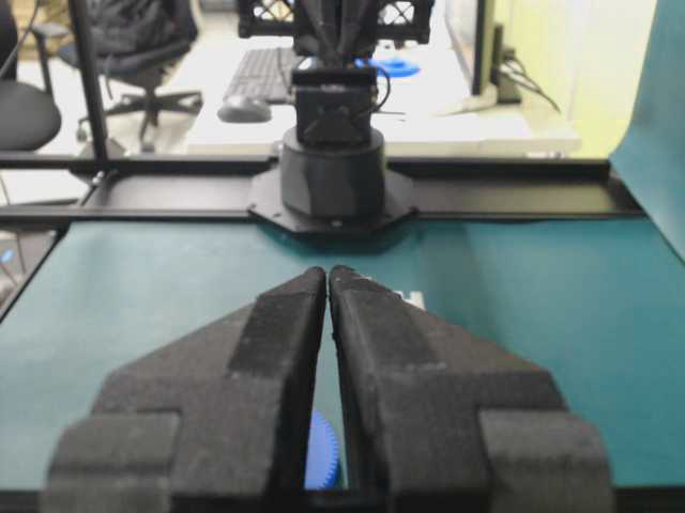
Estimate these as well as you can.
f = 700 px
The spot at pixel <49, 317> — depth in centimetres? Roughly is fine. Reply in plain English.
Around 64 centimeters.
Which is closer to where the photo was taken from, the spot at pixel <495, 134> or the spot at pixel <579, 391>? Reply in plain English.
the spot at pixel <579, 391>
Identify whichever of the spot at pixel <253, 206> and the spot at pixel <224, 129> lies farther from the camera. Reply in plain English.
That's the spot at pixel <224, 129>.
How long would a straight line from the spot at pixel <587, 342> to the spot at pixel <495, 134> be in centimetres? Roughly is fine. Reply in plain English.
Roughly 54 centimeters.
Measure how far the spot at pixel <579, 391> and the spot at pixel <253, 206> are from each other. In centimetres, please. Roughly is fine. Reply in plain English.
My estimate is 41 centimeters.
